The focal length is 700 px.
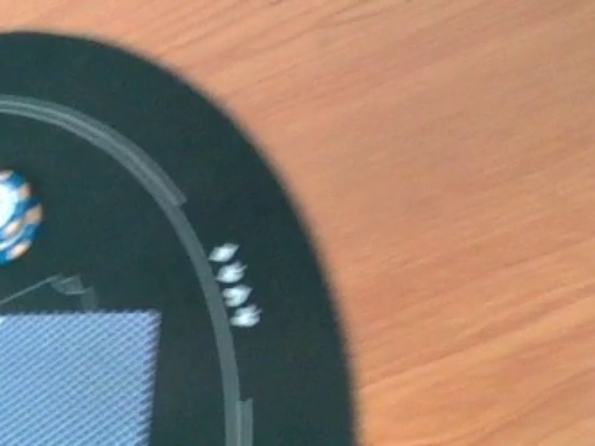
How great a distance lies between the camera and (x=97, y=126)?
0.365 meters

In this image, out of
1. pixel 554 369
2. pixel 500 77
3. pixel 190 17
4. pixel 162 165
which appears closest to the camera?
pixel 554 369

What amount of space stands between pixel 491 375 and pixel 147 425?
0.143 meters

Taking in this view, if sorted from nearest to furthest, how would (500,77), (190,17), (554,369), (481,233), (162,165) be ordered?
(554,369) → (481,233) → (500,77) → (162,165) → (190,17)

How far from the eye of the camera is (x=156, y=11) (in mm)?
384

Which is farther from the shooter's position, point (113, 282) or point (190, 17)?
point (190, 17)

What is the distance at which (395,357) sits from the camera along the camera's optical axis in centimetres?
28.0

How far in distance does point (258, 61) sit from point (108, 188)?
0.099m

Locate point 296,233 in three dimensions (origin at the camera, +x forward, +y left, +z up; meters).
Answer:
(0.312, 0.001, -0.005)

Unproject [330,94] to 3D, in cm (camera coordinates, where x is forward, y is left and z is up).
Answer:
(33.5, -1.5, 6.1)

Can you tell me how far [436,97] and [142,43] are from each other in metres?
0.164

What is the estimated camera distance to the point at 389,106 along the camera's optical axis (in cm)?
32.4

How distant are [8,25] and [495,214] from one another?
30.4 cm

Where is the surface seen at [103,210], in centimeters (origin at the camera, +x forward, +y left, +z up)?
(34.4, 9.6, 0.6)

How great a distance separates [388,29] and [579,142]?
0.105m

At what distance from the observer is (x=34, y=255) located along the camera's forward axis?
34.4 centimetres

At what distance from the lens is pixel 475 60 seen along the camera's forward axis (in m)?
0.321

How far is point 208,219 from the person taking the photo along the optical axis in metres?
0.326

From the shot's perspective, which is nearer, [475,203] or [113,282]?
[475,203]

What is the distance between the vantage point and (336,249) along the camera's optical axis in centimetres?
30.4

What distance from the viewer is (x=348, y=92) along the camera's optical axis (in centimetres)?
33.3

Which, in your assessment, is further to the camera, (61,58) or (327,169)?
(61,58)

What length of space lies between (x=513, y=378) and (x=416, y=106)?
0.127 meters
